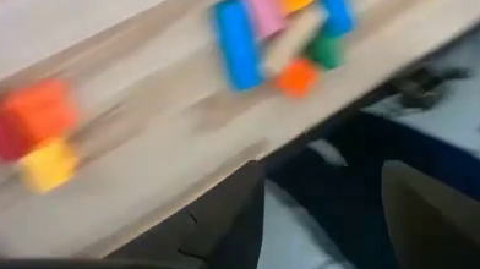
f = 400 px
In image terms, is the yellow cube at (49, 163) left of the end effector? Yep
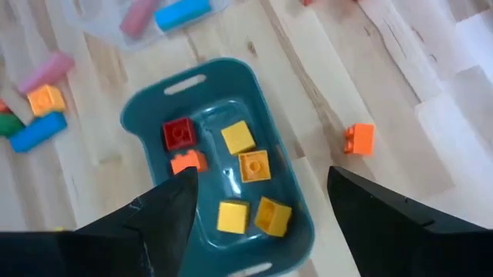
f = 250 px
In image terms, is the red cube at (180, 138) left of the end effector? Yep
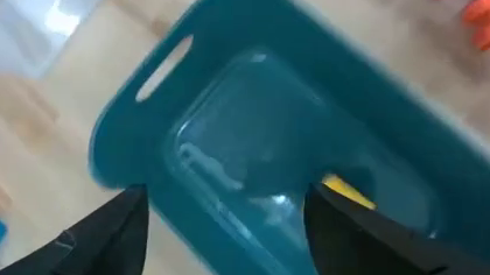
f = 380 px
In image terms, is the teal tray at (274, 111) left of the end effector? Nope
